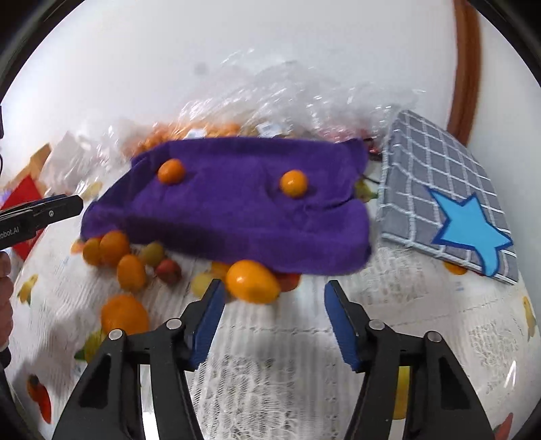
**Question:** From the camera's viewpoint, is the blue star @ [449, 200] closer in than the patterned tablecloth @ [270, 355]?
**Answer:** No.

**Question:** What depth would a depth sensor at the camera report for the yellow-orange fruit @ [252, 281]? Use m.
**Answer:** 0.149 m.

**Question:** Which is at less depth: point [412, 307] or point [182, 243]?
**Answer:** Point [412, 307].

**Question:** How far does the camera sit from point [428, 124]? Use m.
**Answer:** 0.290 m.

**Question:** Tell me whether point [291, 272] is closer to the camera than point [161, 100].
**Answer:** Yes.

